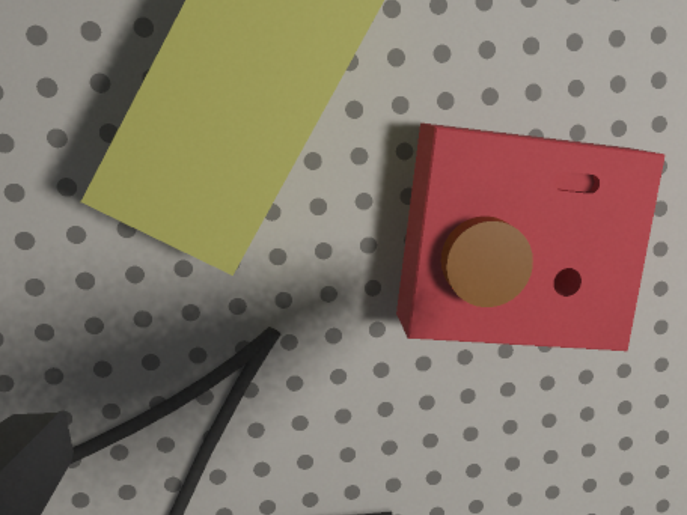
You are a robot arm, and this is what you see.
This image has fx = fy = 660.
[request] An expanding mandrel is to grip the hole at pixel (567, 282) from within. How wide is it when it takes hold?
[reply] around 0.8 centimetres
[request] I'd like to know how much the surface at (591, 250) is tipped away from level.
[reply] around 0°
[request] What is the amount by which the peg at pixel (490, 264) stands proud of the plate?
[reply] around 0.7 centimetres
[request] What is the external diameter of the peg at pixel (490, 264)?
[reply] around 2.3 centimetres
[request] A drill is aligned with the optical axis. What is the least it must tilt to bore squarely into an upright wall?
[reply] around 75°
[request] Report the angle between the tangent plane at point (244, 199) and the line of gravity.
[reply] around 90°
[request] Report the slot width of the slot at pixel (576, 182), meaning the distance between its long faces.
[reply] around 0.5 centimetres
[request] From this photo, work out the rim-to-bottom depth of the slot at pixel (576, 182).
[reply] around 0.4 centimetres
